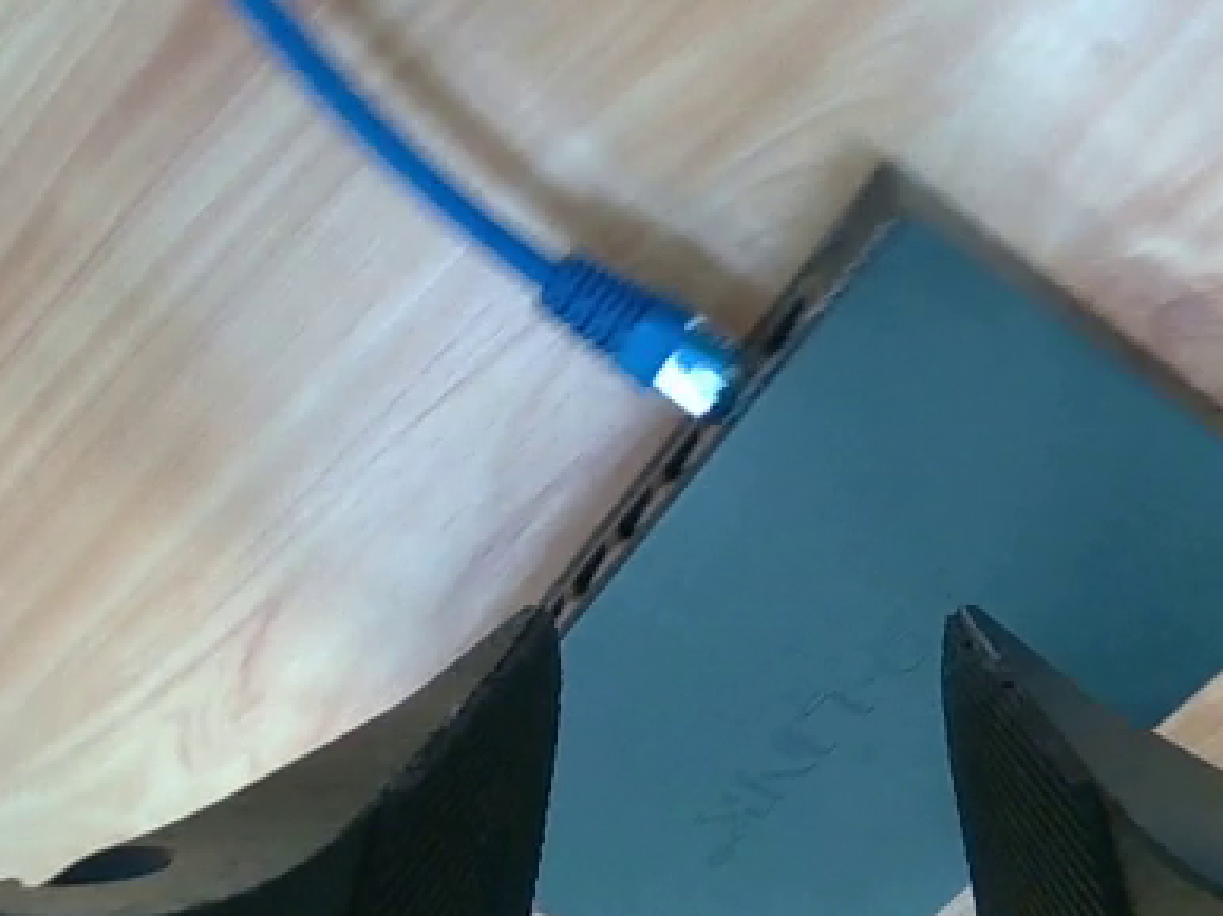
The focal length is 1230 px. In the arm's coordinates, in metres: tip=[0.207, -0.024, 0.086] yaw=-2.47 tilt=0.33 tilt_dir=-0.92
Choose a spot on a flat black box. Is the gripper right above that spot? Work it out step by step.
Flat black box: pixel (964, 572)
Where the gripper would land: (751, 438)
Error right in the image ≈ 0.036 m
Error up in the image ≈ -0.026 m
Image right, in the arm's axes = (cos(yaw), sin(yaw)) = (cos(-2.47), sin(-2.47)) = (-0.783, -0.622)
Image up, in the arm's axes = (-sin(yaw), cos(yaw)) = (0.622, -0.783)
Move = error right × image right + error up × image up = 0.036 × (-0.783, -0.622) + (-0.026) × (0.622, -0.783) = (-0.044, -0.002) m
Goal = tip + move = (0.207, -0.024) + (-0.044, -0.002) = (0.163, -0.026) m
Distance to move = √((-0.044)² + (-0.002)²) = 0.044 m
Lined up (within 0.02 m)? 0.044 ≥ 0.02, so no
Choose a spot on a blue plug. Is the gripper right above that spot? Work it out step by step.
Blue plug: pixel (622, 318)
Where the gripper would land: (751, 438)
Error right in the image ≈ -0.020 m
Error up in the image ≈ 0.017 m
Image right, in the arm's axes = (cos(yaw), sin(yaw)) = (cos(-2.47), sin(-2.47)) = (-0.783, -0.622)
Image up, in the arm's axes = (-sin(yaw), cos(yaw)) = (0.622, -0.783)
Move = error right × image right + error up × image up = -0.020 × (-0.783, -0.622) + 0.017 × (0.622, -0.783) = (0.026, -0.001) m
Goal = tip + move = (0.207, -0.024) + (0.026, -0.001) = (0.233, -0.025) m
Distance to move = √(0.026² + (-0.001)²) = 0.026 m
Lined up (within 0.02 m)? 0.026 ≥ 0.02, so no
